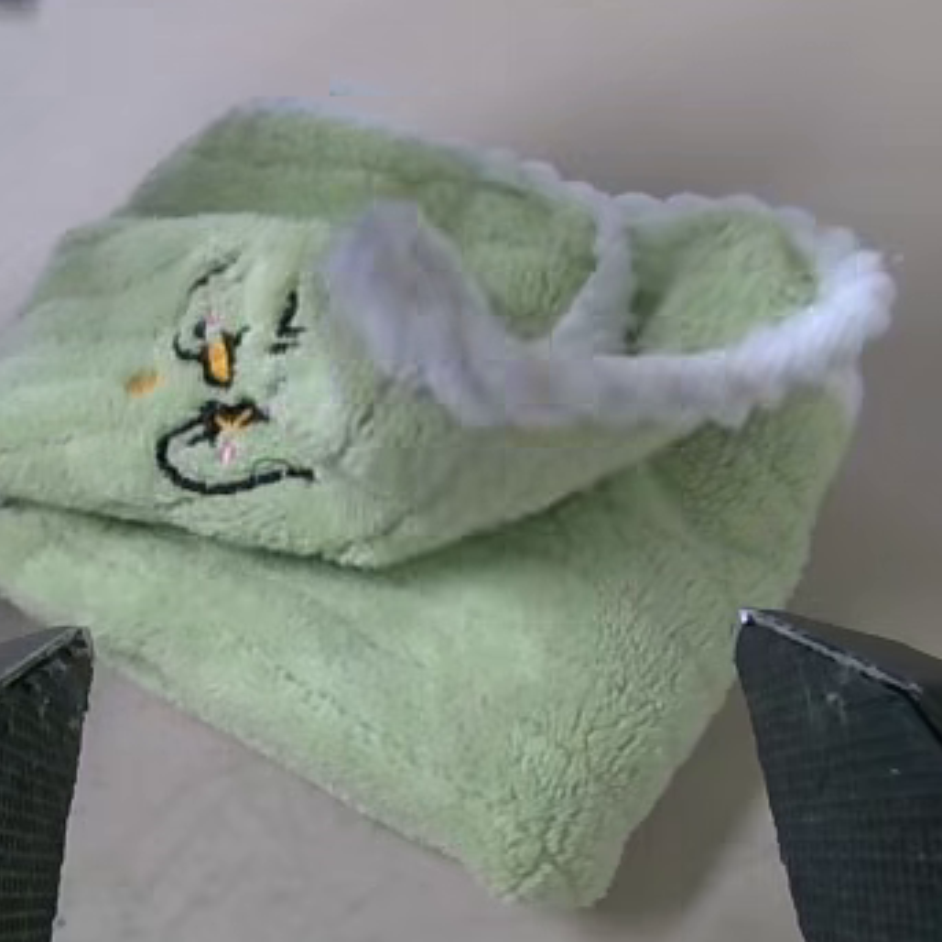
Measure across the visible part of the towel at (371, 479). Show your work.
Real size ≈ 10.9 cm
Opposite edges: (226, 726), (553, 173)
Size in pixels = sqrt((553 - 226)^2 + (726 - 173)^2) = 642 px
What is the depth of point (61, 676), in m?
0.09
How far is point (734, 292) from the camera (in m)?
0.16
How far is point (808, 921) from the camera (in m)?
0.09
